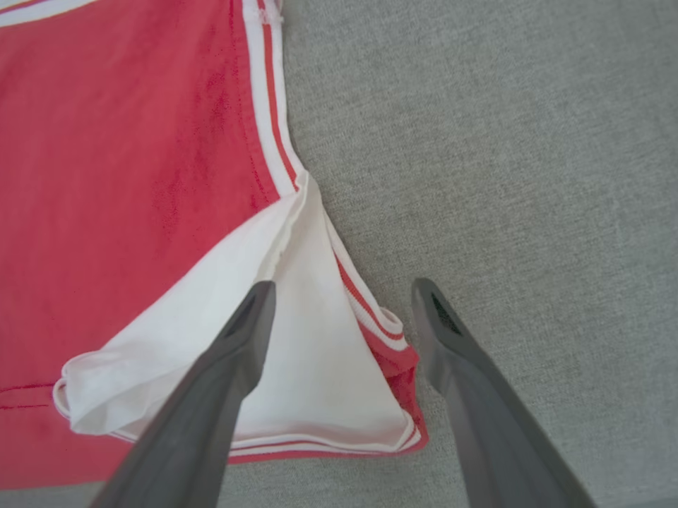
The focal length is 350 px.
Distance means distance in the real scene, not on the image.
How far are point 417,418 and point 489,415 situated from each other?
7.7cm

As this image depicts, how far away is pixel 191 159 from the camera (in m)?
0.163

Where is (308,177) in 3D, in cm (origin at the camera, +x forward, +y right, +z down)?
(14.1, -1.2, -3.0)

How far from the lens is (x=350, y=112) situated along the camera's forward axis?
0.148m

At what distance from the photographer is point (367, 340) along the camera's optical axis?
0.445 feet

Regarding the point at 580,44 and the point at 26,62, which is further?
the point at 26,62

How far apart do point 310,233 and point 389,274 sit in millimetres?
35

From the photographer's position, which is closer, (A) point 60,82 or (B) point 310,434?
(B) point 310,434

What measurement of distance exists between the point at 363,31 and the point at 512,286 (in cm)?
12.3

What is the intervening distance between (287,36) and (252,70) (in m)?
0.022

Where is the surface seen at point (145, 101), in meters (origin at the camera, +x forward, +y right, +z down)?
(0.172, -0.092, -0.072)

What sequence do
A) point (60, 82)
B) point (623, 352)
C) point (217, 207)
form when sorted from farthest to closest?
point (60, 82) → point (217, 207) → point (623, 352)

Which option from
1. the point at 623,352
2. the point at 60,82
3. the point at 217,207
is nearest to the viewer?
the point at 623,352

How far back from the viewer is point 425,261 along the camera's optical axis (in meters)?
0.137

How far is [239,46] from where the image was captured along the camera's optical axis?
0.163 metres

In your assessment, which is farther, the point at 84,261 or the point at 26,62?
the point at 26,62

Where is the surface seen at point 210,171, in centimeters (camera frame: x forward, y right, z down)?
(16.0, -5.7, -3.6)

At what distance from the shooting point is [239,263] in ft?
0.446

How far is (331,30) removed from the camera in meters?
0.156

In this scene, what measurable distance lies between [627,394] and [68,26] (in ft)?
1.020

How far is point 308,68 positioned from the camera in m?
0.155

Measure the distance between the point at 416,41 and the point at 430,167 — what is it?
53 mm

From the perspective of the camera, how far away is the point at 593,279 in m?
0.124
